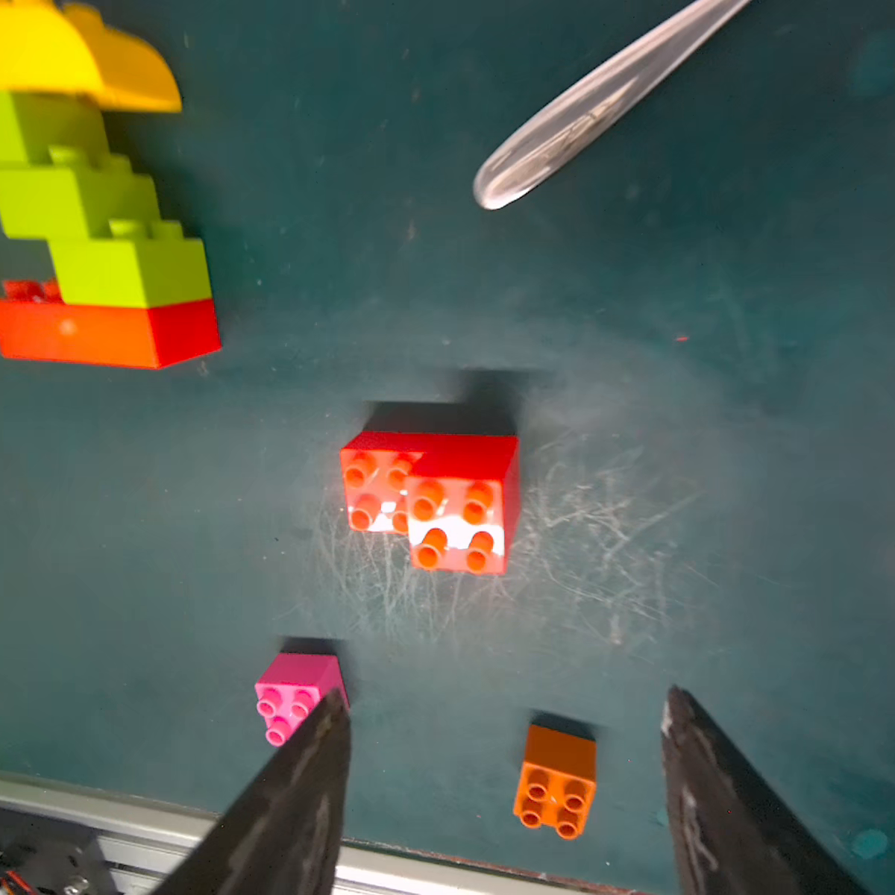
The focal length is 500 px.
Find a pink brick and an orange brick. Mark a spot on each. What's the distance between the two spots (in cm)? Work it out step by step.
Pink brick: pixel (299, 679), depth ~ 22.7 cm
Orange brick: pixel (558, 769), depth ~ 21.6 cm
Difference in the image plane ~ 12.0 cm
Depth difference = 22.7 - 21.6 = 1.1 cm
Distance = sqrt(difference in the image plane**2 + depth difference**2) = sqrt(12.0**2 + 1.1**2) = 12.1 cm
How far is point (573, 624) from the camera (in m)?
0.210
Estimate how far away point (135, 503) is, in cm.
23.2
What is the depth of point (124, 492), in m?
0.231
